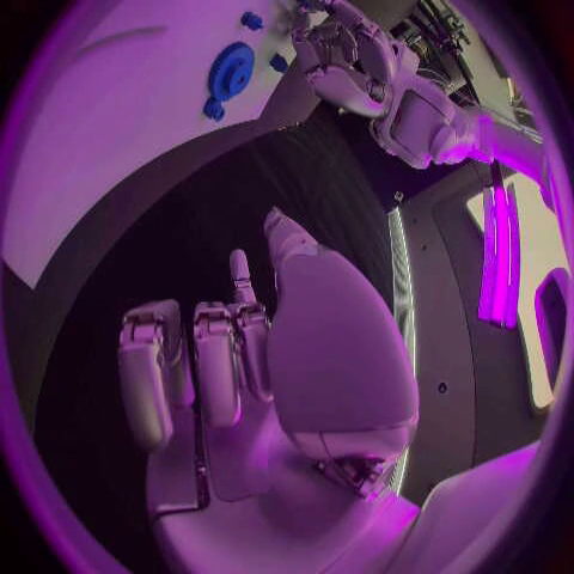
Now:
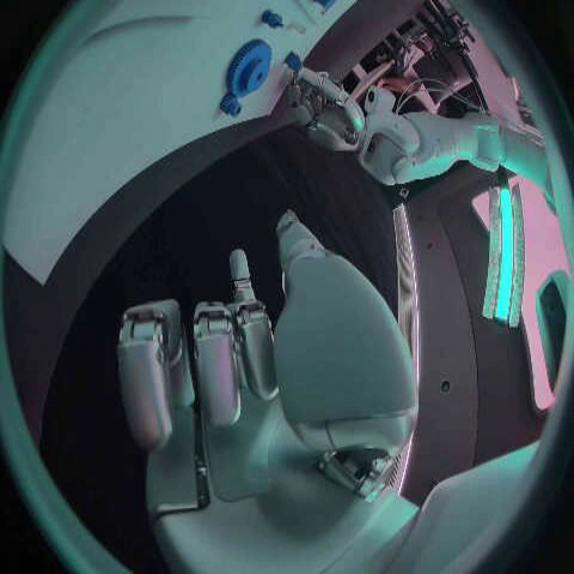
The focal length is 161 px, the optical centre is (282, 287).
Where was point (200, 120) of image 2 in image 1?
[185, 124]
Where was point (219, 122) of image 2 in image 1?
[205, 126]
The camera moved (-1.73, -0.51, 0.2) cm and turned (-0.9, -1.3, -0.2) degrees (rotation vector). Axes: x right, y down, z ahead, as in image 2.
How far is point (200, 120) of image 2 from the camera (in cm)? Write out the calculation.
Same point in image 1: (185, 124)
Lens distortion: too large to triangulate
Depth by eye ≈ 12.3 cm
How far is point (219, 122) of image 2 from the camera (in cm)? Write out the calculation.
Same point in image 1: (205, 126)
Lens distortion: too large to triangulate
Depth by eye ≈ 15.3 cm
